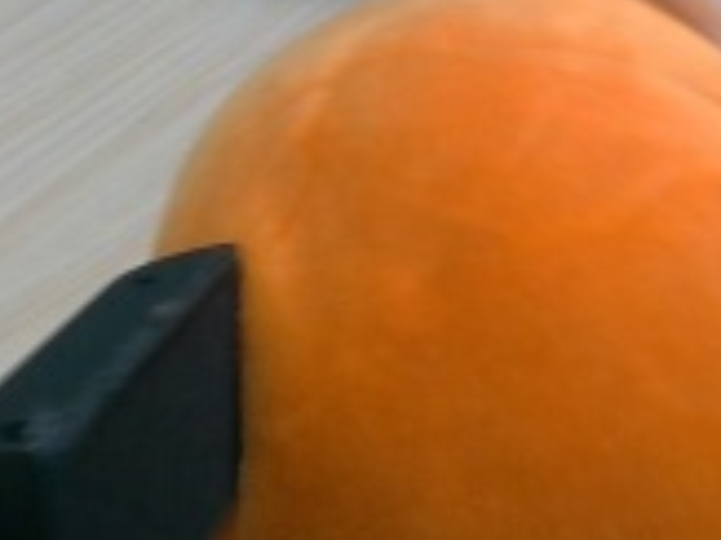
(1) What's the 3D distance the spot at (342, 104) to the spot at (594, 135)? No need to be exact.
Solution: approx. 3 cm
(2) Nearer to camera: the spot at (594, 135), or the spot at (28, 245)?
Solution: the spot at (594, 135)
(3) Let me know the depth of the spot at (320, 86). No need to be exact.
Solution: approx. 10 cm
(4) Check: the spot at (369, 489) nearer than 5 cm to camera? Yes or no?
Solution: no
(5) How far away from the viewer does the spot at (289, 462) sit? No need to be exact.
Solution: approx. 9 cm
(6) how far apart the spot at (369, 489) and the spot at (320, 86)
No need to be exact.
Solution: approx. 4 cm
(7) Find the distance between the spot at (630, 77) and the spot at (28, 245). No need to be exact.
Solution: approx. 18 cm
